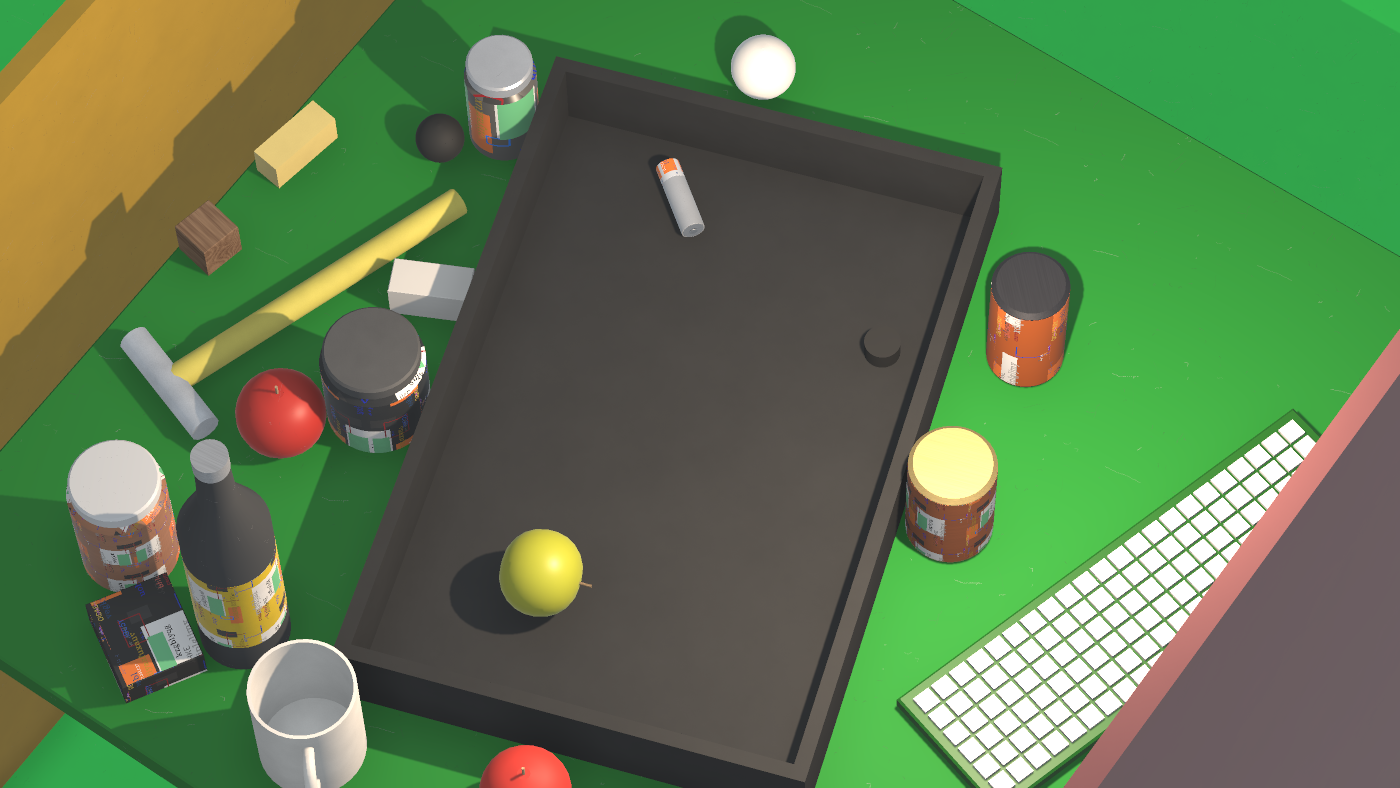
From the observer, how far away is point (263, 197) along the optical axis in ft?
14.184

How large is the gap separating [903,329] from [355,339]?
0.475 meters

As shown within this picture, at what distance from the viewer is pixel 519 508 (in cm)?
416.8

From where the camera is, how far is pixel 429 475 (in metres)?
4.164

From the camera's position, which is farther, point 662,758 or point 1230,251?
point 1230,251

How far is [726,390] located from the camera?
13.847 feet

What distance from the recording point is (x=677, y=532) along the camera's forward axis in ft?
13.633

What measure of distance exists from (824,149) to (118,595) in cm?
71.9

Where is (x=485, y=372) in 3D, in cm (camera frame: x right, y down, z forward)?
(-18.3, -1.8, 423.2)

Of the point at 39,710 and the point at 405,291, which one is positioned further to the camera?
the point at 39,710

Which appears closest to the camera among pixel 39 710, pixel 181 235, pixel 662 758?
pixel 662 758

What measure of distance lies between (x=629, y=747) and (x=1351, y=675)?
646 millimetres

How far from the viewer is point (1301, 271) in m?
4.274

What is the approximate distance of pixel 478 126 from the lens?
14.099 feet

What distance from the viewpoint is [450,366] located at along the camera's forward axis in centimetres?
415.3

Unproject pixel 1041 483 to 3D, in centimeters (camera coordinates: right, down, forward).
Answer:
(28.7, 7.5, 417.7)

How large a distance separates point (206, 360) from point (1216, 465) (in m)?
0.858

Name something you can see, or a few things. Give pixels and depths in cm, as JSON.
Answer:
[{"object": "keyboard", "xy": [1098, 626], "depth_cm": 409.2}, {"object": "jar", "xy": [374, 379], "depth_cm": 411.2}]
